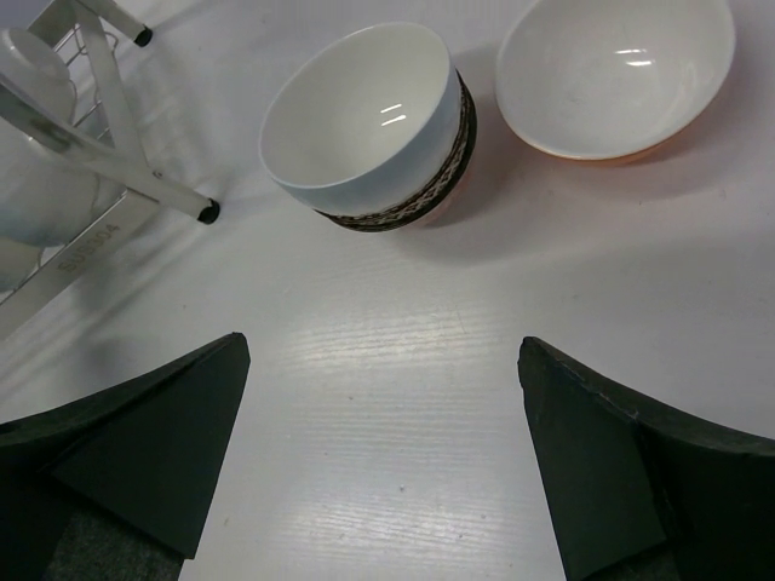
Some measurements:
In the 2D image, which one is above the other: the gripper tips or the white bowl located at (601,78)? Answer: The white bowl located at (601,78)
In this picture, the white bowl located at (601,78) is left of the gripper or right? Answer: Right
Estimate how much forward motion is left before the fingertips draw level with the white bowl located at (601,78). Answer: 8.4 inches
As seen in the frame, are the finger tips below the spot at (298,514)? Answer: No
